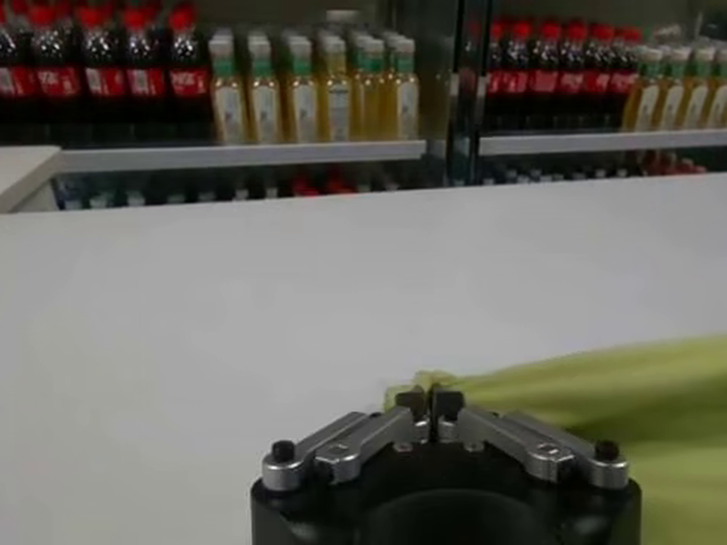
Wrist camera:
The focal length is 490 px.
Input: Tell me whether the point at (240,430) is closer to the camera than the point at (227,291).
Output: Yes.
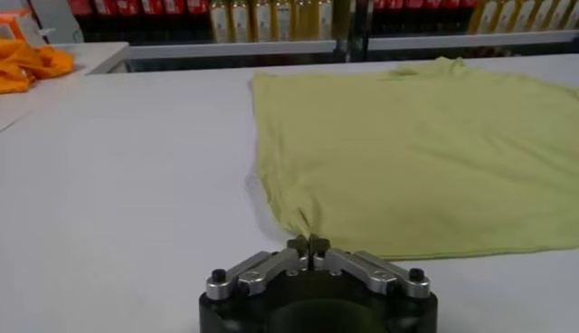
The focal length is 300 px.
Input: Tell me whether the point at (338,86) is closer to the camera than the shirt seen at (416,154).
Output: No.
